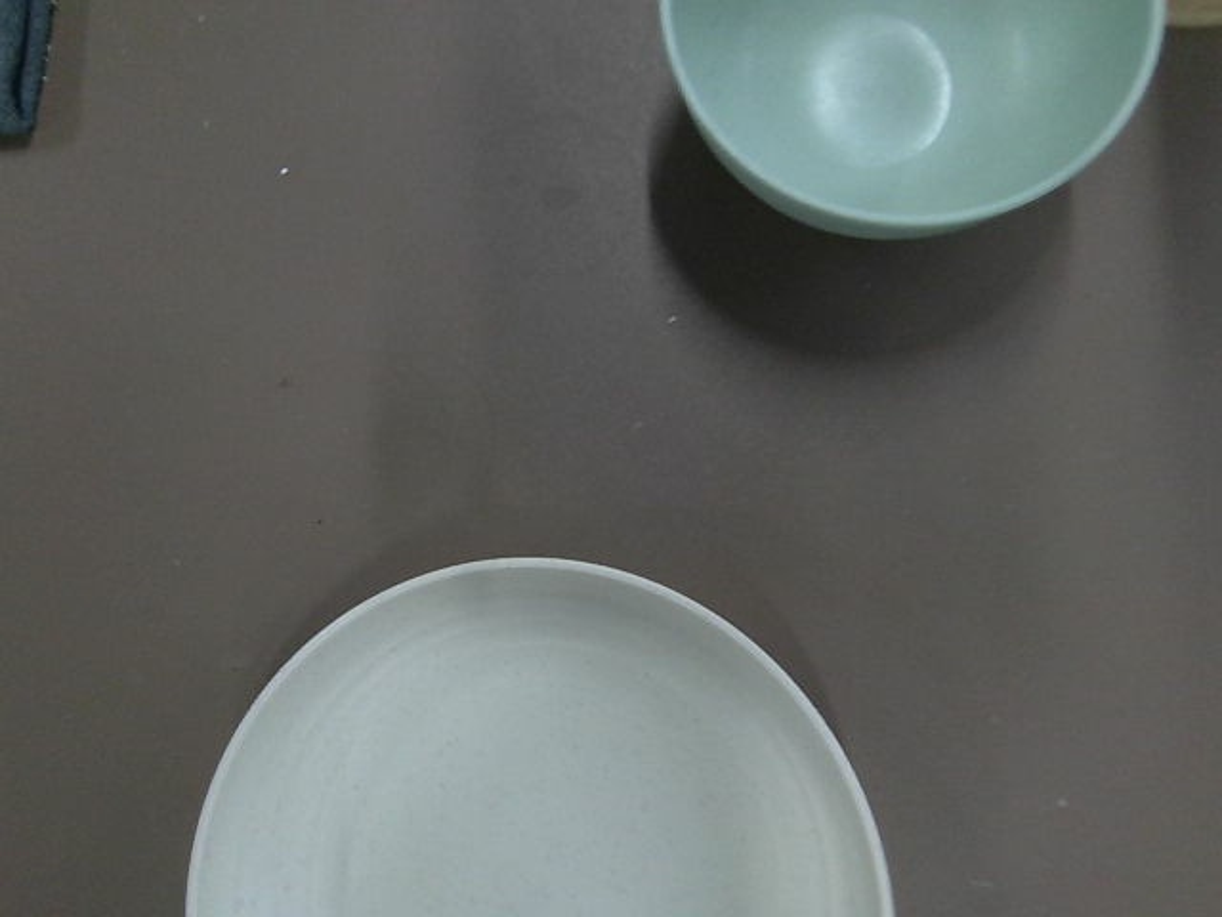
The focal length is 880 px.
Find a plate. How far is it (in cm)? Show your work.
Position in the image: (516, 736)
Edges: (233, 737), (833, 737)
Size in the image = 833 − 233 = 600 px
True size ≈ 15.3 cm
Distance = focal length × true size / size in the image = 880 × 15.3 / 600 = 22.4 cm
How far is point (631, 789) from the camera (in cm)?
24.0
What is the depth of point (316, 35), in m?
0.279
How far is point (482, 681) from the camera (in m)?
0.246
